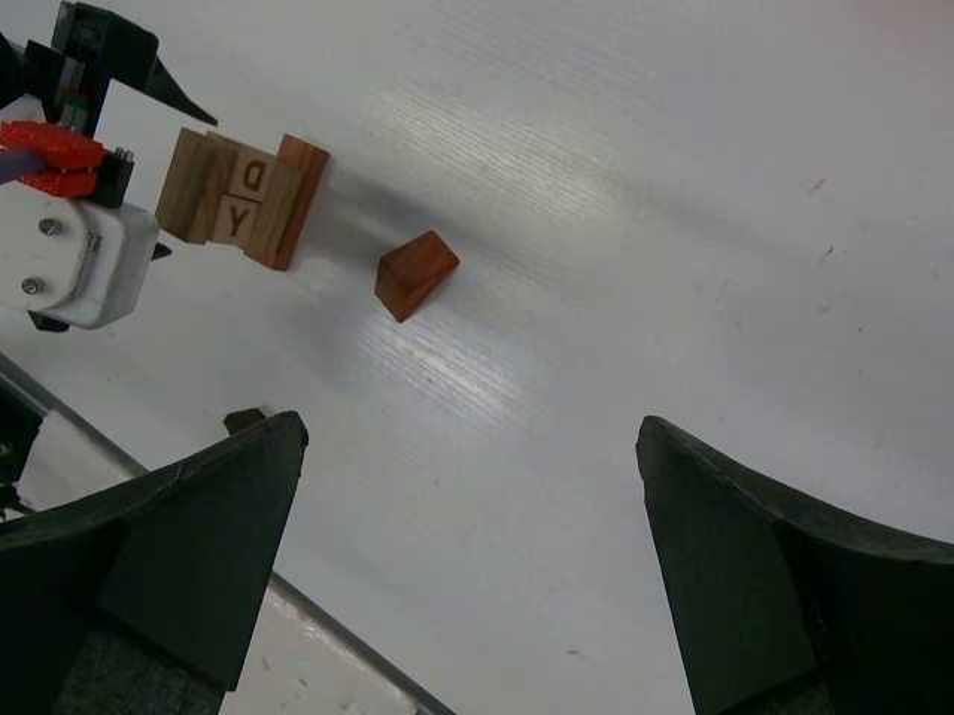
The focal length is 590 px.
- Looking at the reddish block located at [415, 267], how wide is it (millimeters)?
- 34 mm.
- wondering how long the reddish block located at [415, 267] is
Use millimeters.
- 55 mm.
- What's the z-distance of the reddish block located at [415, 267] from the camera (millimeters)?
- 364 mm.
